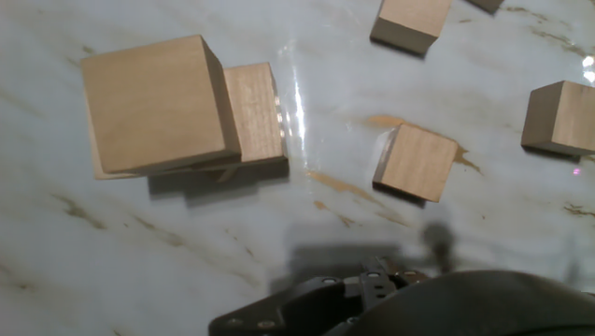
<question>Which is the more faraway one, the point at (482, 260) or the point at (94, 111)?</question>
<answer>The point at (482, 260)</answer>
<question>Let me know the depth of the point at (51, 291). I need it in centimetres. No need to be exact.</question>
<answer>38 centimeters</answer>
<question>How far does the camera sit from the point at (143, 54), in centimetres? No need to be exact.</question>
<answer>21 centimeters</answer>
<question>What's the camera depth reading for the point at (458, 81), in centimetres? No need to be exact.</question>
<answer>38 centimeters</answer>
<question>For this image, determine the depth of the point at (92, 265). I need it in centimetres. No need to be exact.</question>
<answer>38 centimeters</answer>
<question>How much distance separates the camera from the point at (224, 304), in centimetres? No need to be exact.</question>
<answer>38 centimeters</answer>
